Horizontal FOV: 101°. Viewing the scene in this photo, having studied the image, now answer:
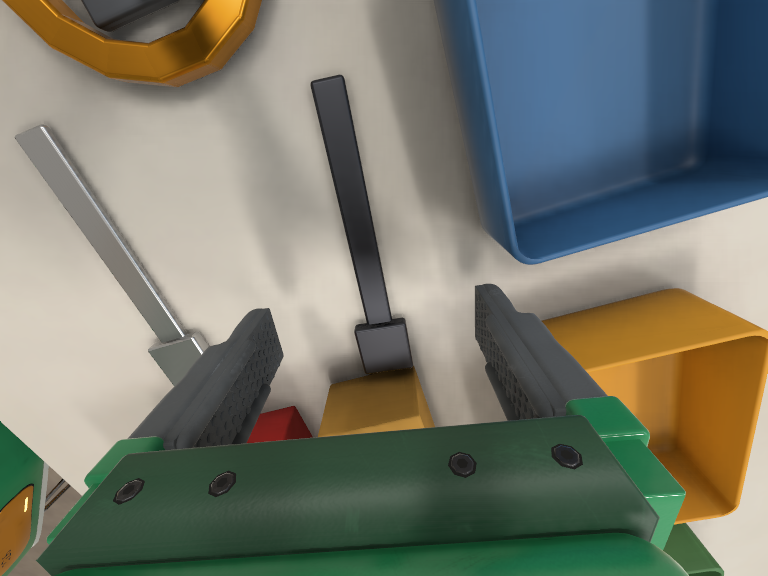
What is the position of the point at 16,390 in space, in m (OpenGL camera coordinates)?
(-0.260, -0.072, -0.225)

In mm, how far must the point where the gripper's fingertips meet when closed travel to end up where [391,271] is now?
42

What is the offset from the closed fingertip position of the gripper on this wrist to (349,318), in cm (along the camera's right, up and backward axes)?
(-1.7, -0.3, -4.5)

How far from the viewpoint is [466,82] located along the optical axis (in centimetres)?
11.9

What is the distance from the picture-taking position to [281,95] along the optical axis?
14.9 cm

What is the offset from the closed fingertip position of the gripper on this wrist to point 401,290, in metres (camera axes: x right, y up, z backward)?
(0.015, 0.015, -0.037)

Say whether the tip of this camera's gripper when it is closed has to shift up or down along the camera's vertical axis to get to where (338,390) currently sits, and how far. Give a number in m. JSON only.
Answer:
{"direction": "down", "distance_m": 0.051}

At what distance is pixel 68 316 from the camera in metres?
0.199

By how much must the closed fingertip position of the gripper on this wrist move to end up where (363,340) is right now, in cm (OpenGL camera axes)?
(-0.8, -1.5, -4.1)

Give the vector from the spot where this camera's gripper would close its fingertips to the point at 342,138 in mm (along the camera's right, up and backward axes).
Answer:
(-15, 88, 0)

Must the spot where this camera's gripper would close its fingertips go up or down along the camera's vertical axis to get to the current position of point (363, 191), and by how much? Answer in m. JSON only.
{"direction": "up", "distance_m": 0.066}

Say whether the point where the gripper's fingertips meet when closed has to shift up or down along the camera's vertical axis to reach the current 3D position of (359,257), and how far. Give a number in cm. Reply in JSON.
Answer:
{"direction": "up", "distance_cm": 3.3}

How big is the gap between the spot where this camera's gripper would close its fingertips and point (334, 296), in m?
0.048

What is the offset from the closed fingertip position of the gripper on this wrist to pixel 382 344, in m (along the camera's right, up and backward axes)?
(0.004, -0.018, -0.042)

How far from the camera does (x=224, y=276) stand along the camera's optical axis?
18.7 cm

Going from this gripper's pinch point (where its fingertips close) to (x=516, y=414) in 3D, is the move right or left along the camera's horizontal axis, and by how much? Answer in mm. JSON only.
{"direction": "right", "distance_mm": 47}

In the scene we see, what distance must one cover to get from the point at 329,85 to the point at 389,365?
0.154 m

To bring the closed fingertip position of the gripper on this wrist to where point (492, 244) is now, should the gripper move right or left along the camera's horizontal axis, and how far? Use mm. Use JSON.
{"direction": "right", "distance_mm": 65}
